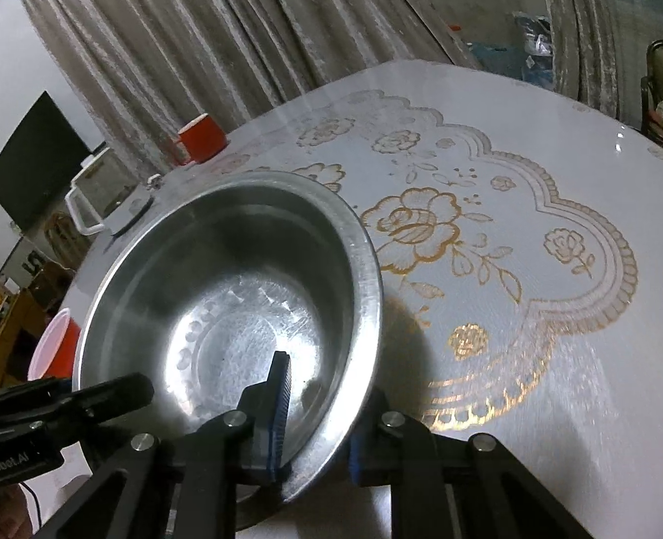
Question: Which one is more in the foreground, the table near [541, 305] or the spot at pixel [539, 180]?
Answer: table near [541, 305]

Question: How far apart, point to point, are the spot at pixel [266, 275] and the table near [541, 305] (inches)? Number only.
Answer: 6.2

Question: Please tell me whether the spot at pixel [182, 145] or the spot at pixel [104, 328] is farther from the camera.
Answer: spot at pixel [182, 145]

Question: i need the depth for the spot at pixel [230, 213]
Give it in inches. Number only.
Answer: 6.4

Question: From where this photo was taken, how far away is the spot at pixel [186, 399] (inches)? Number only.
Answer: 5.9

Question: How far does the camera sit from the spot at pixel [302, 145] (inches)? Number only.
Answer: 15.8

